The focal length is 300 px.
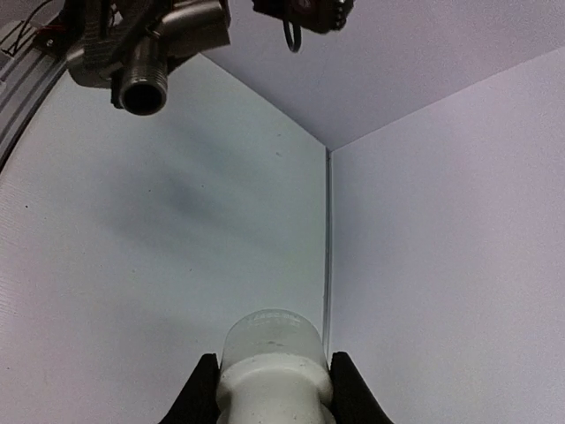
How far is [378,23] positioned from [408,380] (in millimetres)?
782

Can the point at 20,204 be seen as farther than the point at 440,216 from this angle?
No

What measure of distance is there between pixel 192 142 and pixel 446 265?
1.924 ft

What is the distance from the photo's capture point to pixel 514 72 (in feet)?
1.872

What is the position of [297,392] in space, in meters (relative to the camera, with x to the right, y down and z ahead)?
(0.005, 0.045, 0.068)

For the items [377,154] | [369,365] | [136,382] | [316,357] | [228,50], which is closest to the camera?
[316,357]

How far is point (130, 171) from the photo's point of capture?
0.460 m

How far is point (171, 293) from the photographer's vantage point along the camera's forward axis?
45.1 cm

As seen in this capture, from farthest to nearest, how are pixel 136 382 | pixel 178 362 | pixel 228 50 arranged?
1. pixel 228 50
2. pixel 178 362
3. pixel 136 382

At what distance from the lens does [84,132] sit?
1.356 feet

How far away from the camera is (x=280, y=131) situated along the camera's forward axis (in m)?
0.791

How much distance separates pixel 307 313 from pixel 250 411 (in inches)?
24.72

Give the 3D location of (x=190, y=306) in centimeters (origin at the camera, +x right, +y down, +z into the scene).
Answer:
(-14.0, 15.4, 46.7)

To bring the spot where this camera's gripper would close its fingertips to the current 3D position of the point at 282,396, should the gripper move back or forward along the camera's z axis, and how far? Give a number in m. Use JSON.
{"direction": "back", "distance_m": 0.028}

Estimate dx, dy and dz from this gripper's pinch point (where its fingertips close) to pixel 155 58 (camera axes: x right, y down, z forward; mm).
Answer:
(-53, -116, 16)

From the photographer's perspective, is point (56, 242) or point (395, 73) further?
point (395, 73)

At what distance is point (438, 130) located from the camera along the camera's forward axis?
0.712m

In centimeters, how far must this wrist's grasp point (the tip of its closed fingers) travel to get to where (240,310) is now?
46.5

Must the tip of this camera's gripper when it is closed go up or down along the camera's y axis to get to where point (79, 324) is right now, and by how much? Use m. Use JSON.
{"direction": "down", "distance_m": 0.101}

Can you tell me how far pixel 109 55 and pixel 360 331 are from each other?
0.716 meters

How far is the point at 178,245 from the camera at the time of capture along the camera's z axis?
0.488 metres

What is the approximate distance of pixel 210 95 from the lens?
0.643 meters

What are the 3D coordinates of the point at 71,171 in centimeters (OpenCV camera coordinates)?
(-30.8, -6.2, 38.6)

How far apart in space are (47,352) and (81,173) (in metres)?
0.265

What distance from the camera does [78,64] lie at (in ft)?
0.382

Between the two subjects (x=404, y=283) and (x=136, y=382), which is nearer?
(x=136, y=382)

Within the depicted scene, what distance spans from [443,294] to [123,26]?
0.665 metres
